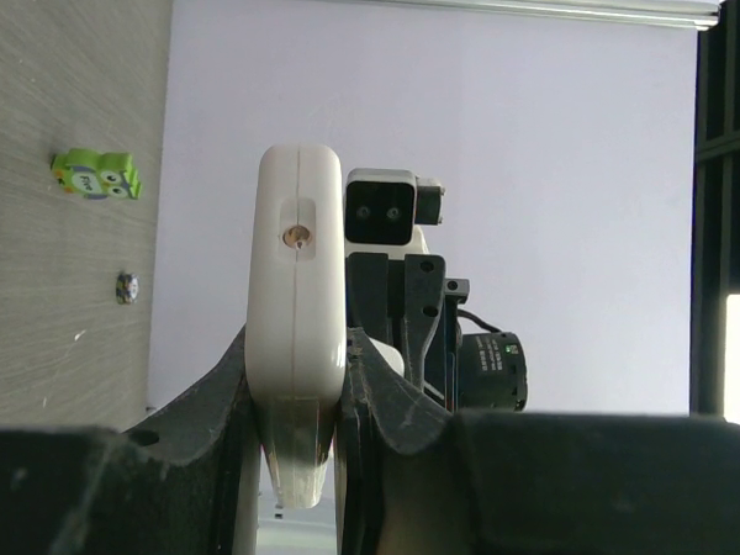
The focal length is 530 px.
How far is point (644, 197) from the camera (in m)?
0.93
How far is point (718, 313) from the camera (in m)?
2.40
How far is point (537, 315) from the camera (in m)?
0.91
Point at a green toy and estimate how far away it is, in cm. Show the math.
Location: (95, 175)
Edge pixels: (54, 173), (137, 173)
Apparent size = 137 − 54 = 83 px
Physical size ≈ 7.3 cm
Depth = focal length × physical size / apparent size = 530 × 7.3 / 83 = 46.6 cm
